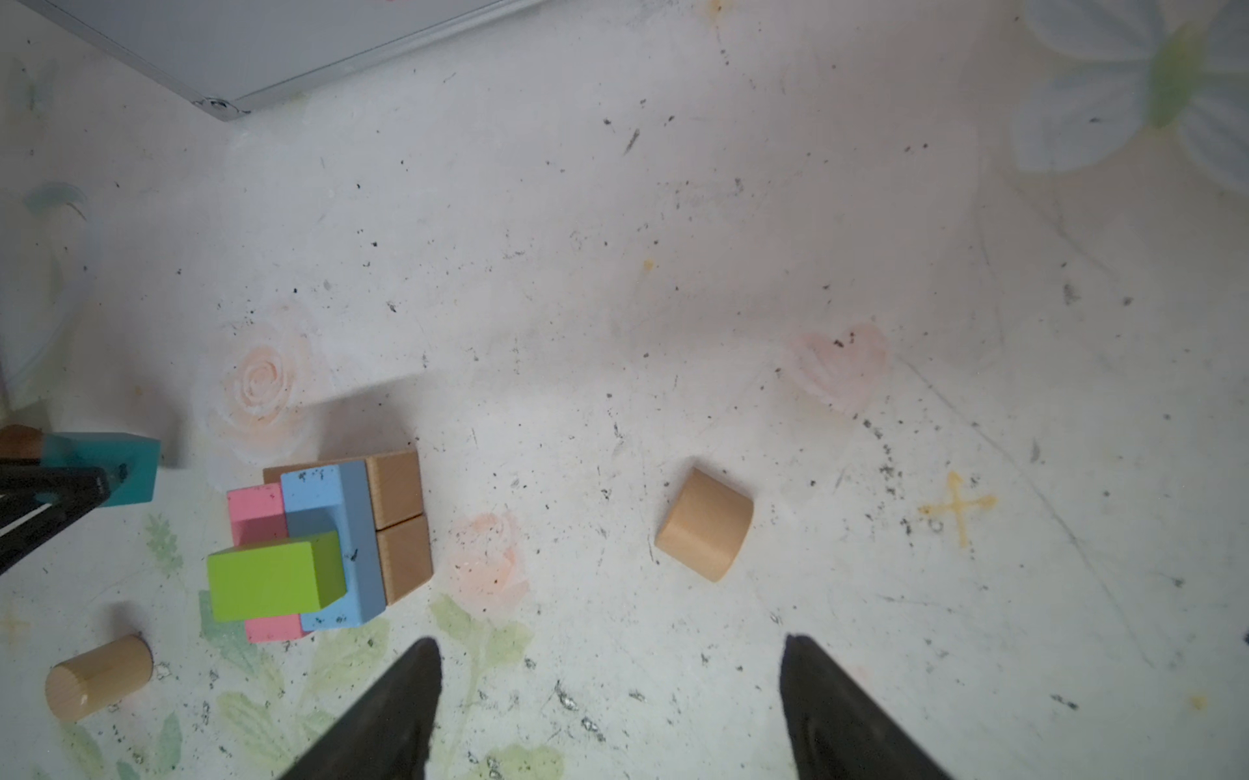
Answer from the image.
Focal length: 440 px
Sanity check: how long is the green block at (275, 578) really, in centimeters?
5.2 cm
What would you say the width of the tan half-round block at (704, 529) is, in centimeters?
2.9 cm
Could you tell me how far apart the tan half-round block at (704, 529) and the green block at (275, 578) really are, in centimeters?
16.1 cm
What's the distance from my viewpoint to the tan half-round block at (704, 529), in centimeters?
17.0 cm
